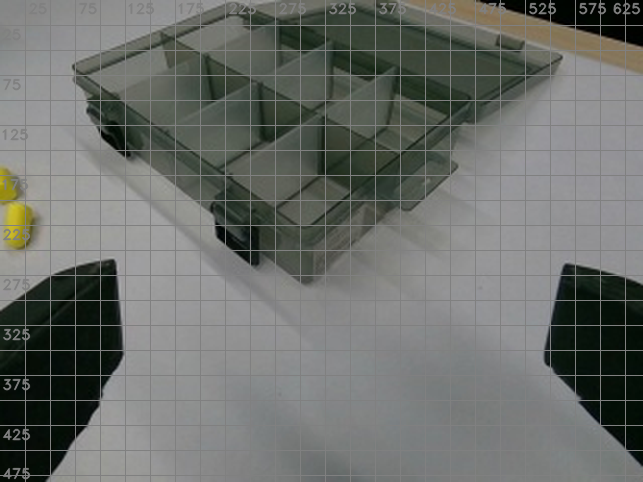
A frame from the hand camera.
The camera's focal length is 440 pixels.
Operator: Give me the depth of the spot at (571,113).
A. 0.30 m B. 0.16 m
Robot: A
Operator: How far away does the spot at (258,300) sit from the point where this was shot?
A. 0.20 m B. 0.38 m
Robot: A
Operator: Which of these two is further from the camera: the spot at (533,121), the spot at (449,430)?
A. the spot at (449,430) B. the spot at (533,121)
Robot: B
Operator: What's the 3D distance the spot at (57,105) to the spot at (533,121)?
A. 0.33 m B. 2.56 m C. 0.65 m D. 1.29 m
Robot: A
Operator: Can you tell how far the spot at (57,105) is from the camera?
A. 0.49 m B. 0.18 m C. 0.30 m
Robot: C
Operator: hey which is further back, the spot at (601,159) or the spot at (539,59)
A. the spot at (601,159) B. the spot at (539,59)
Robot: B
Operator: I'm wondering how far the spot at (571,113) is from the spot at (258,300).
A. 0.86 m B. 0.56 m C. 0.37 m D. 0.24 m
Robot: D
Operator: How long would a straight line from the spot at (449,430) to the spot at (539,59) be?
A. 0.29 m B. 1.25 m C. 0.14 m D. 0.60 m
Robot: A
